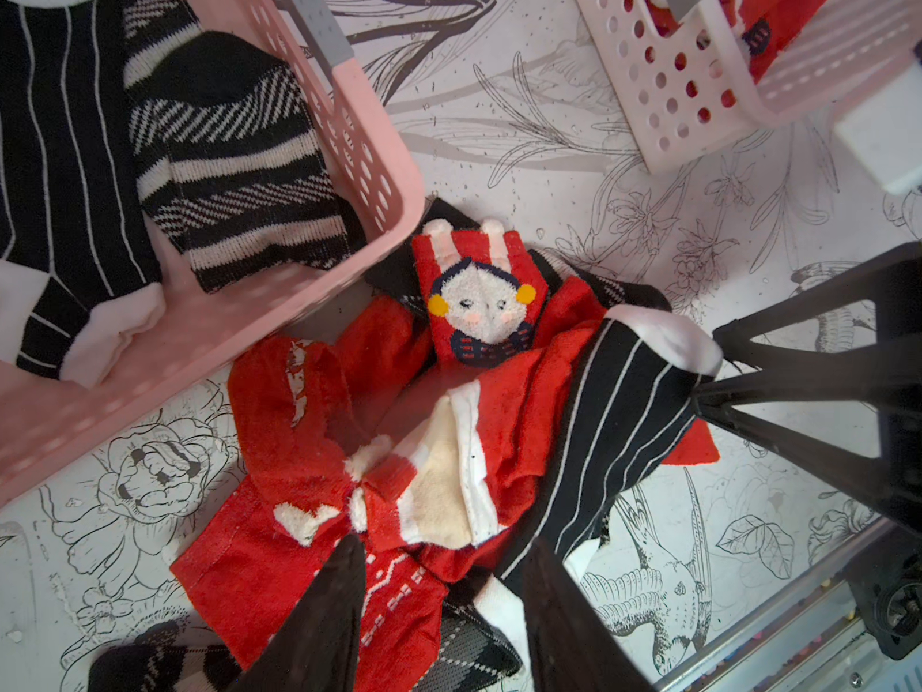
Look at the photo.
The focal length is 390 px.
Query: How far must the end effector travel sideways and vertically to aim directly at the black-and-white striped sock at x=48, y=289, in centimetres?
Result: 19.4 centimeters to the left, 2.3 centimeters up.
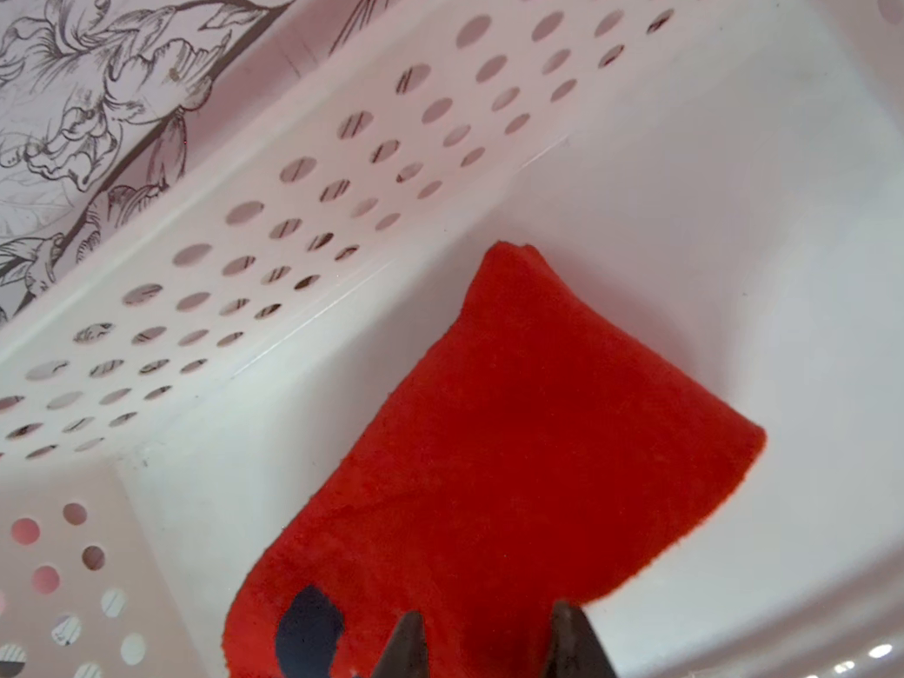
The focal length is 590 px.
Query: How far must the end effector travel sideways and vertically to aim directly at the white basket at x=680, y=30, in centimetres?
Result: 5.2 centimeters to the right, 8.0 centimeters up.
